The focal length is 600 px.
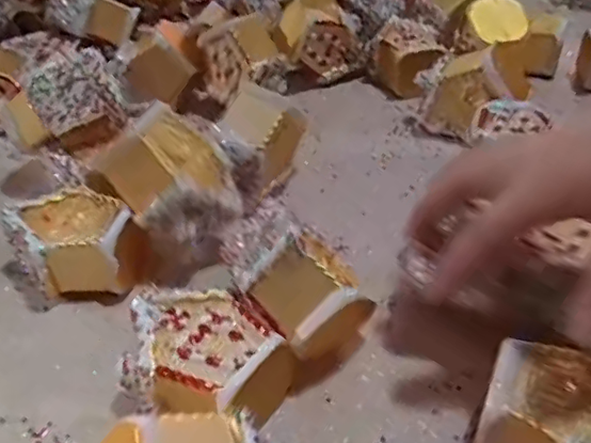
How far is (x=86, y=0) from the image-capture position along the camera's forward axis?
564 millimetres

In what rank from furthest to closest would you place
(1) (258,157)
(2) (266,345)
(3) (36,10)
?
(3) (36,10) → (1) (258,157) → (2) (266,345)

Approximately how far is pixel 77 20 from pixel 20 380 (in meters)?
0.37

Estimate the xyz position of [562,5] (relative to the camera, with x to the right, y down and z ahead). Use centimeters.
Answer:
(30.8, -24.9, 70.0)

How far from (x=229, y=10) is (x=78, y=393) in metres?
0.39

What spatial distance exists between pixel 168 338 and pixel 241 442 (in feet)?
0.25

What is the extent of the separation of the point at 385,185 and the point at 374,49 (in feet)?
0.56

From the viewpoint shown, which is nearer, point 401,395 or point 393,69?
point 401,395

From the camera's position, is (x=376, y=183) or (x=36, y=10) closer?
(x=376, y=183)

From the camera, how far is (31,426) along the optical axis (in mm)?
305

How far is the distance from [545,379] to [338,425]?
10.0 cm

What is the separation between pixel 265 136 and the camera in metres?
0.41

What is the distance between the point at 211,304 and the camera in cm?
30.5

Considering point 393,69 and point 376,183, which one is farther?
point 393,69

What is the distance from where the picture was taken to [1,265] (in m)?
0.40

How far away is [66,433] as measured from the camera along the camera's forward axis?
30.1cm

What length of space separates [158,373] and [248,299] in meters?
0.06

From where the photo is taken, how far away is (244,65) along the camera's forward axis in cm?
49.8

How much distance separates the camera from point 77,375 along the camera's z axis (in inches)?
12.96

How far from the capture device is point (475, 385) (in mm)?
315

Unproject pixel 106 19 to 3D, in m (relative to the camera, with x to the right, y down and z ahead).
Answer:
(-0.180, -0.192, 0.570)

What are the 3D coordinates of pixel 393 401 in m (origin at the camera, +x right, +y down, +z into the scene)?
(0.050, 0.093, 0.312)

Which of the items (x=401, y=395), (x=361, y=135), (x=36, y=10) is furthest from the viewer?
(x=36, y=10)
